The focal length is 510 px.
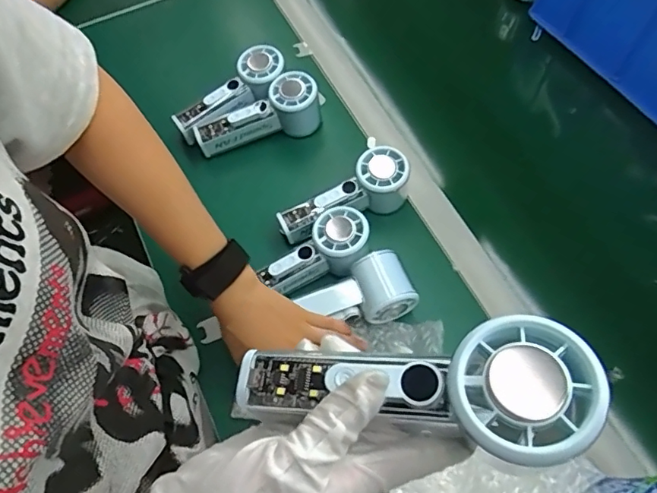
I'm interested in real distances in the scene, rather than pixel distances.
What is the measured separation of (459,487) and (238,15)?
900 mm

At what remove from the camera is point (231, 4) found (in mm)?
964

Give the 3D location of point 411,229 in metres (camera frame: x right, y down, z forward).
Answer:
(0.096, -0.019, 0.585)

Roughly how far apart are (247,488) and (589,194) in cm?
70.5

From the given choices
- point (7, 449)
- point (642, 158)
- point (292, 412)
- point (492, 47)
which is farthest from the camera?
point (492, 47)

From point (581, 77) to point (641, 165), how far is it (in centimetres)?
14.6

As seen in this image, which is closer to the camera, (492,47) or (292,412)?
(292,412)

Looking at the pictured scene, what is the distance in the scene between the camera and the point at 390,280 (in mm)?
506

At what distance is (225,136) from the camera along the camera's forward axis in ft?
1.99

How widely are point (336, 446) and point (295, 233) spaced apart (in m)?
0.37

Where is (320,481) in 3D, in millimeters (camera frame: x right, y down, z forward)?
(-3, 92, 196)

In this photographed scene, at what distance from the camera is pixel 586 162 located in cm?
73.1

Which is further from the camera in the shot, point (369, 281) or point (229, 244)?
point (369, 281)

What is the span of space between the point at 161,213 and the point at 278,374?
218 mm

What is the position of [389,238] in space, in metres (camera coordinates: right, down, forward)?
(0.072, -0.010, 0.596)

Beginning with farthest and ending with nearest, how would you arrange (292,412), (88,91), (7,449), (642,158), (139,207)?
(642,158) > (139,207) > (88,91) > (292,412) > (7,449)

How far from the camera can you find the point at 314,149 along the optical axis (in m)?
0.65

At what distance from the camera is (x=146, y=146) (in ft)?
1.33

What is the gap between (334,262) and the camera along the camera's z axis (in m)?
0.52

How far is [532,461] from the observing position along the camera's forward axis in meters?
0.18

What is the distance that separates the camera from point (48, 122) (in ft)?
1.07

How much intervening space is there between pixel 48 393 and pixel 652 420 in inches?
26.72

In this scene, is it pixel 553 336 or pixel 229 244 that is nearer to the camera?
pixel 553 336
